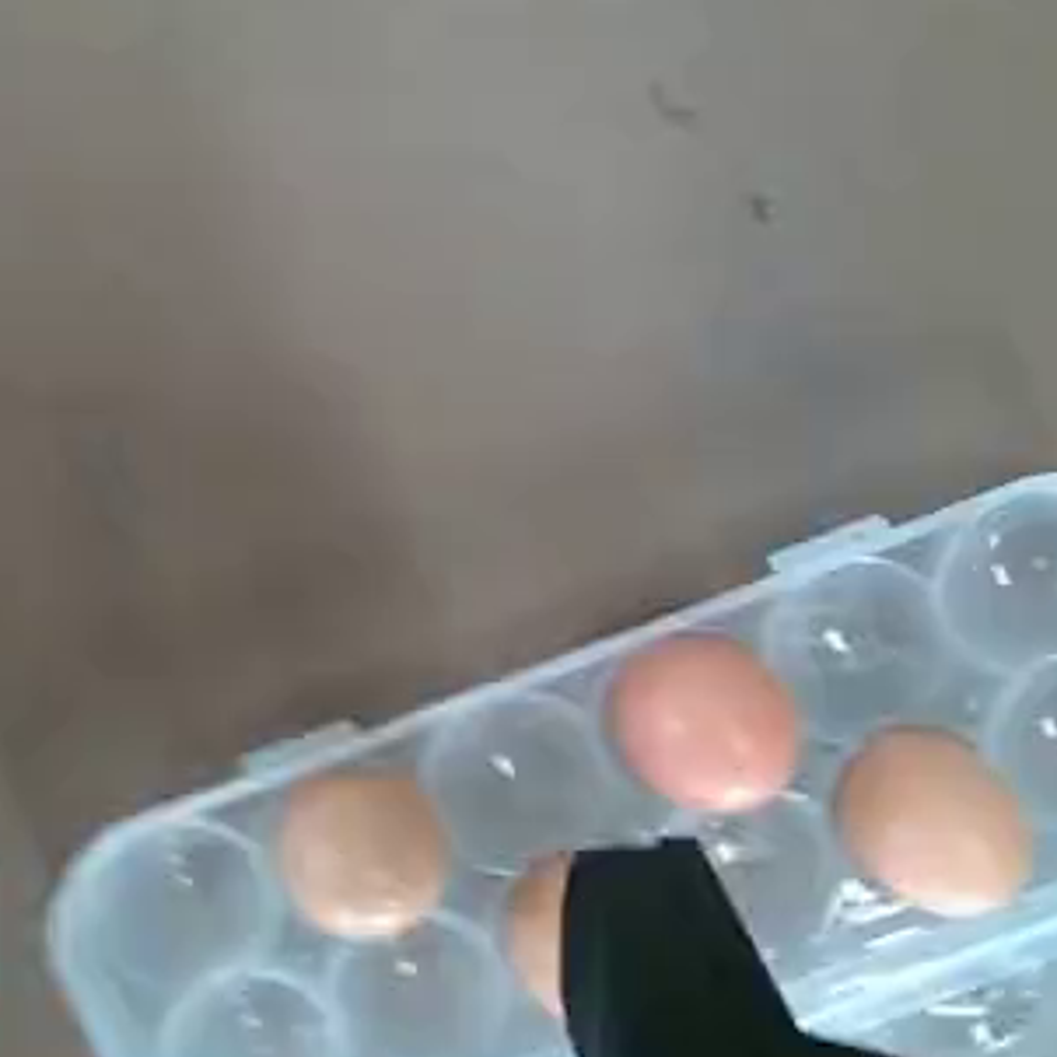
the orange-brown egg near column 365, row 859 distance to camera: 33.0 cm
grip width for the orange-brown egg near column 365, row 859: 4.3 cm
